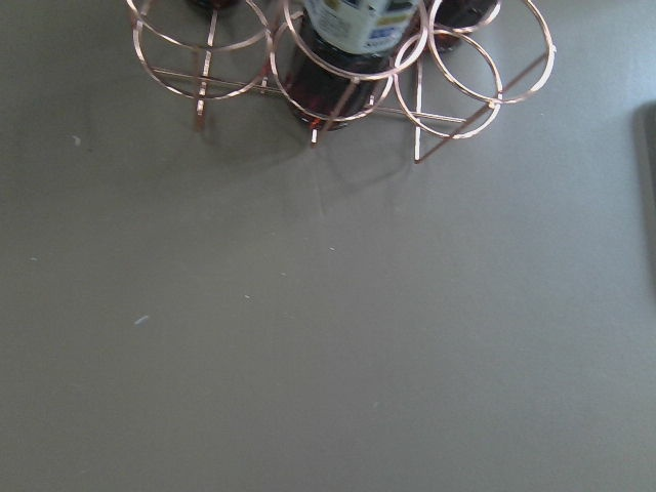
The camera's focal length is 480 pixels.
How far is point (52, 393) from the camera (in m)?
0.312
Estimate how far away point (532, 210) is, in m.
0.424
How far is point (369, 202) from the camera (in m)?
0.387
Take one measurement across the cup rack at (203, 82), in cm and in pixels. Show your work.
Real size: about 33.5 cm
Edge pixels: (158, 82), (545, 82)
Apparent size = 545 - 158 = 387 px
